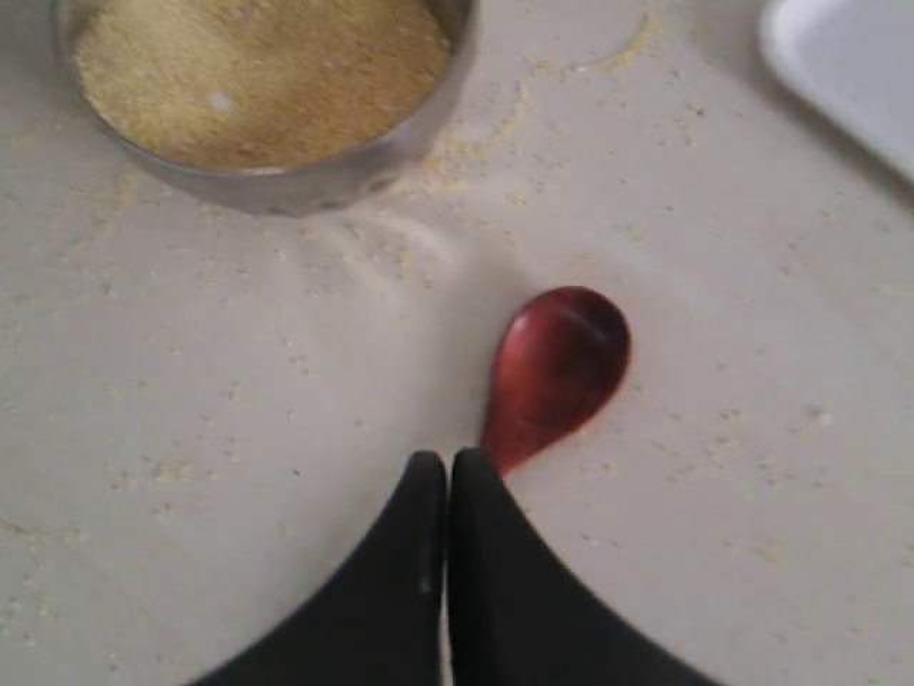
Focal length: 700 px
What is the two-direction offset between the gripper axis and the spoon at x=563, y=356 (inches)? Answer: 1.6in right, then 1.1in down.
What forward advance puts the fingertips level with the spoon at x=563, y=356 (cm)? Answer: About 12.8cm.
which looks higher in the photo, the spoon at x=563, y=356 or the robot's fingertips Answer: The spoon at x=563, y=356.
